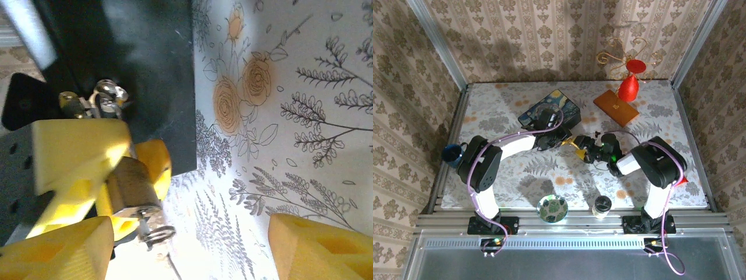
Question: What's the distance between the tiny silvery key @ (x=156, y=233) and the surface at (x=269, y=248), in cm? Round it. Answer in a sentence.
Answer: The straight-line distance between the tiny silvery key @ (x=156, y=233) and the surface at (x=269, y=248) is 9cm.

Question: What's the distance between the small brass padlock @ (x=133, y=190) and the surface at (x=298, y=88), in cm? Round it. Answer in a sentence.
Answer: The straight-line distance between the small brass padlock @ (x=133, y=190) and the surface at (x=298, y=88) is 9cm.

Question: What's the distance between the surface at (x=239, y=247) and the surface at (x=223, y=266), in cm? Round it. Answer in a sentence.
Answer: The straight-line distance between the surface at (x=239, y=247) and the surface at (x=223, y=266) is 6cm.

